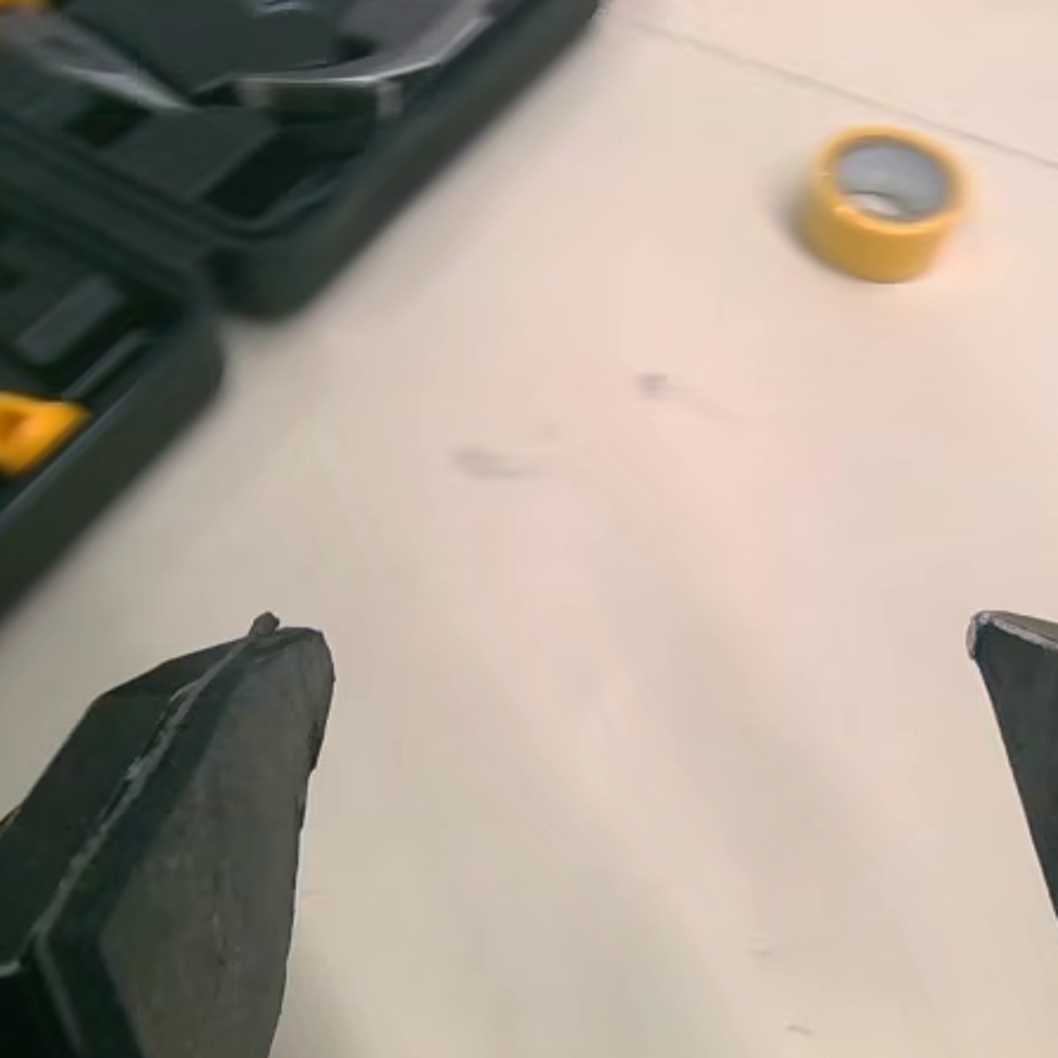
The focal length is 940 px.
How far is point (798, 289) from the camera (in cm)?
26.3
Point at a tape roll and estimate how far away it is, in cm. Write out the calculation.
Pixel: (884, 204)
Endpoints: (811, 180), (952, 227)
Apparent span = √((952 − 811)² + (227 − 180)²) = 149 px
True span ≈ 4.2 cm
Depth = focal length × true span / apparent span = 940 × 4.2 / 149 = 26.5 cm
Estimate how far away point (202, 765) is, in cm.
6.6
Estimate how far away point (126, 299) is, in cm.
22.6
